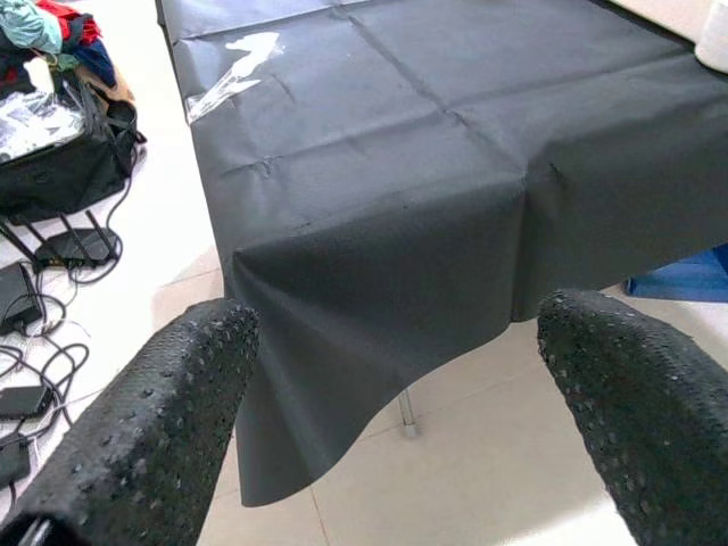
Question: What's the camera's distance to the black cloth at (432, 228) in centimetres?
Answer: ~25.6 cm

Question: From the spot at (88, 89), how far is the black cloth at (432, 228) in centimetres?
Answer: ~140.5 cm

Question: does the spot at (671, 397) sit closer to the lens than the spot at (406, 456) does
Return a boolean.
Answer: true

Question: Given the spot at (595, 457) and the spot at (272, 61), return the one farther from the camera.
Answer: the spot at (272, 61)

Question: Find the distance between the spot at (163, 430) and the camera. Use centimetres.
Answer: ~6.1 cm

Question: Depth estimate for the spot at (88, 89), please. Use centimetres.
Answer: ~128.6 cm

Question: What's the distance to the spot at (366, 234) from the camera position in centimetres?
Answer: ~24.8 cm

